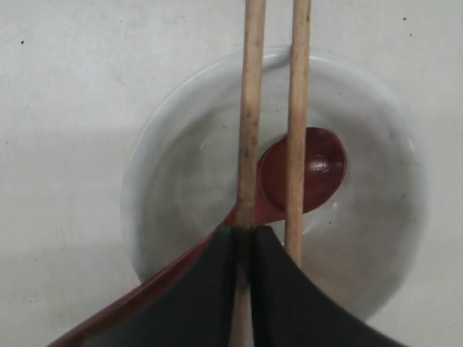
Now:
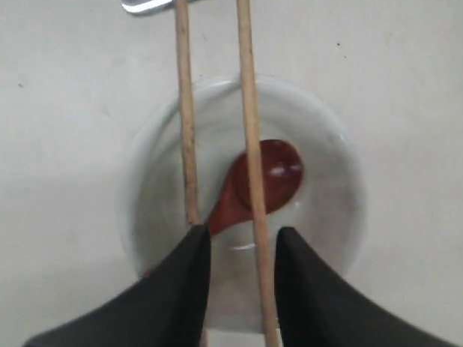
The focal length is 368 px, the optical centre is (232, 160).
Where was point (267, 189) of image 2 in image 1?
[304, 187]
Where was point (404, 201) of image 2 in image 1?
[455, 211]
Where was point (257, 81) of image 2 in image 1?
[311, 57]
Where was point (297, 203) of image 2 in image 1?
[334, 205]
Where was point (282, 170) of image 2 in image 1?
[321, 165]
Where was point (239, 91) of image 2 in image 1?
[286, 68]
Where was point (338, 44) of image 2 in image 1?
[404, 19]
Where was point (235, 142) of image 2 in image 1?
[271, 127]
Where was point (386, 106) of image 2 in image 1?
[451, 99]
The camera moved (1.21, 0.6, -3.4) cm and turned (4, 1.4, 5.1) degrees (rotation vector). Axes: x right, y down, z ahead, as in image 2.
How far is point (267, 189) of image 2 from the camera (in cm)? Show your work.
Same point in image 1: (304, 187)
Lens distortion: small
With the camera's turn undone = (304, 187) rotated by (-4, -1.4, -5.1) degrees = (298, 207)
Parallax in x = 298 − 267 = 31 px
Pixels from centre = 298 − 232 = 66 px
Depth = (focal length × move right − pixels from centre × move ahead) / parallax = (368 × 1.21 − 66 × (-3.4)) / 31 = (445.28 − (-224.4)) / 31 = 669.68 / 31 = 21.6 cm
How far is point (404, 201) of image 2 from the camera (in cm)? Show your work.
Same point in image 1: (455, 211)
Lens distortion: small
With the camera's turn undone = (455, 211) rotated by (-4, -1.4, -5.1) degrees = (450, 217)
Parallax in x = 450 − 404 = 46 px
Pixels from centre = 450 − 232 = 218 px
Depth = (focal length × move right − pixels from centre × move ahead) / parallax = (368 × 1.21 − 218 × (-3.4)) / 46 = (445.28 − (-741.2)) / 46 = 1186.48 / 46 = 25.8 cm
